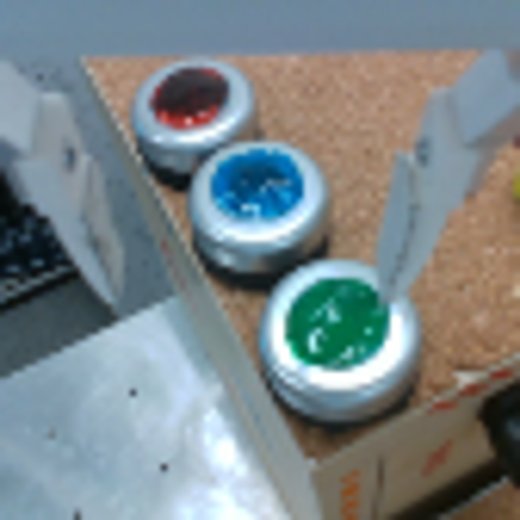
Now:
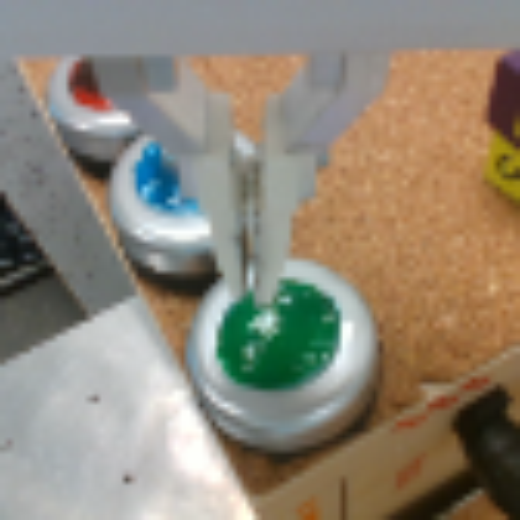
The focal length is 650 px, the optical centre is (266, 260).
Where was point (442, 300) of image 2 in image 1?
[475, 300]
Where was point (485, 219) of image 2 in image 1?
[514, 232]
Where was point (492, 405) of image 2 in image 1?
[513, 396]
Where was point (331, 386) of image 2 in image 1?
[381, 368]
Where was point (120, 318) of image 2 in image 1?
[158, 318]
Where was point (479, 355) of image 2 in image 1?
[507, 349]
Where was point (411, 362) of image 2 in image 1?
[447, 353]
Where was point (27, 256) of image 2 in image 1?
[58, 257]
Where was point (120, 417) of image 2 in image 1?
[157, 411]
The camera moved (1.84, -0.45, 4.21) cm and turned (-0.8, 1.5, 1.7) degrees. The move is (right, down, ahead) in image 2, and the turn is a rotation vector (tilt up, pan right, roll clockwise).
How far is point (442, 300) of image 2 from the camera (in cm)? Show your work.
Match in image 1: (475, 300)
Lens distortion: small
Corrected for the turn = (475, 300) rotated by (0.8, -1.5, -1.7) degrees = (457, 285)
Shift in x = 457 − 442 = 15 px
Pixels from centre = 457 − 266 = 191 px
Depth = (focal length × move right − pixels from centre × move ahead) ÷ shift = (650 × 1.84 − 191 × 4.21) ÷ 15 = (1196 − 804.11) ÷ 15 = 391.89 ÷ 15 = 26.1 cm
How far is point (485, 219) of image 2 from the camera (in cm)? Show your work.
Match in image 1: (514, 232)
Lens distortion: small
Corrected for the turn = (514, 232) rotated by (0.8, -1.5, -1.7) degrees = (494, 216)
Shift in x = 494 − 485 = 9 px, too small to triangulate
Depth by eye ≈ 28.4 cm
